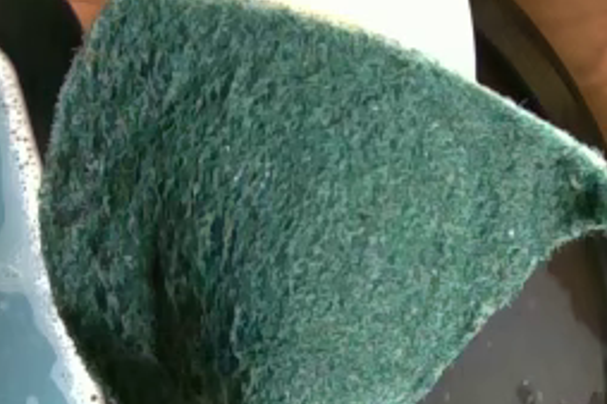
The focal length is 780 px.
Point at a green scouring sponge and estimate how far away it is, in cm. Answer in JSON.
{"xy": [311, 202], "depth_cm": 8.8}
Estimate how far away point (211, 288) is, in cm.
8.7
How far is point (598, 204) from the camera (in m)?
0.093
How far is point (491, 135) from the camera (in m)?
0.092
